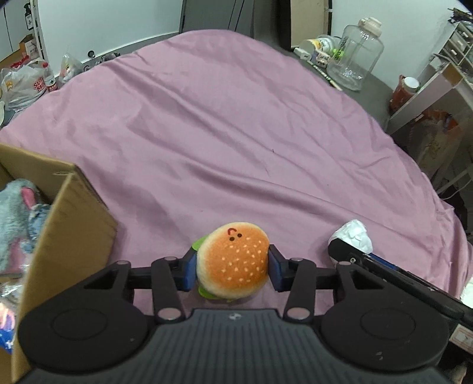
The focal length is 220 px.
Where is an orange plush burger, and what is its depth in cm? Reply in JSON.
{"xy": [234, 261], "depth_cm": 12.1}
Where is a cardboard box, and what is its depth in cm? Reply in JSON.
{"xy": [67, 224], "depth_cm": 9.7}
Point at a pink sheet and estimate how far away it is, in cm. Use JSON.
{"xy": [237, 133], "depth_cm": 25.1}
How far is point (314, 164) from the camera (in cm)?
25.5
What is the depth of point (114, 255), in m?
0.163
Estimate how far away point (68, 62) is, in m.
0.678
